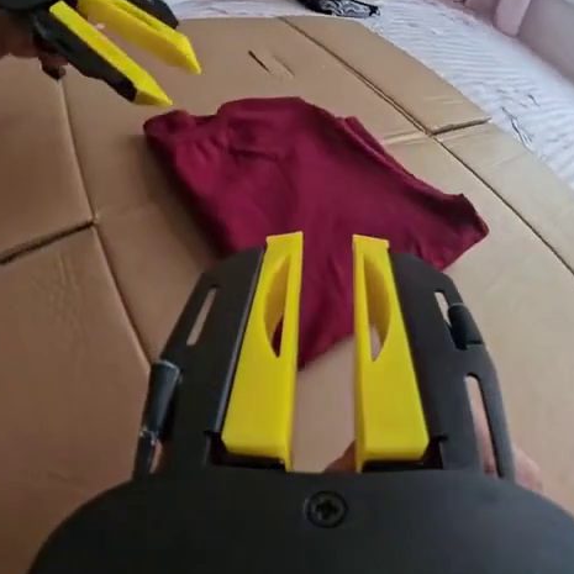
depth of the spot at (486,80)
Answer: Roughly 87.4 cm from the viewpoint.
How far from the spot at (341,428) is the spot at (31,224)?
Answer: Just about 34.2 cm.
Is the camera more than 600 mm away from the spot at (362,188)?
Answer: No.
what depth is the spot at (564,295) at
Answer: 39.1 cm or so.
